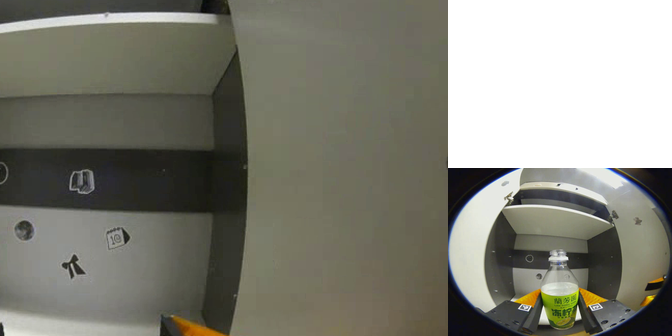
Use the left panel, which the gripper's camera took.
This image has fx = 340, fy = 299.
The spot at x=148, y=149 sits 52.6 centimetres from the camera.
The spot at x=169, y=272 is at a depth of 51.9 centimetres.
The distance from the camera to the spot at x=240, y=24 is 30.6 centimetres.
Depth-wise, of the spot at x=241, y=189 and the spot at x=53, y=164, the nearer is the spot at x=241, y=189.
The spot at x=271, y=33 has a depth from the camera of 24.0 centimetres.
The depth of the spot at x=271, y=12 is 23.2 centimetres.
